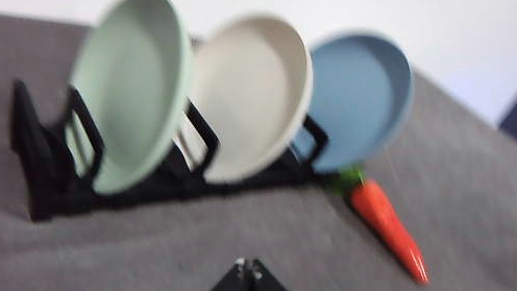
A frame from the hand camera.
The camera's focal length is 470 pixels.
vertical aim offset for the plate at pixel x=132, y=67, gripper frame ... 1.2 cm up
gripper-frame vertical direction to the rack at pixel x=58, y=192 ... down
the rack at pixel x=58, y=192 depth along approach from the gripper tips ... 29.3 cm
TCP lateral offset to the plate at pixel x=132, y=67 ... 11.4 cm left
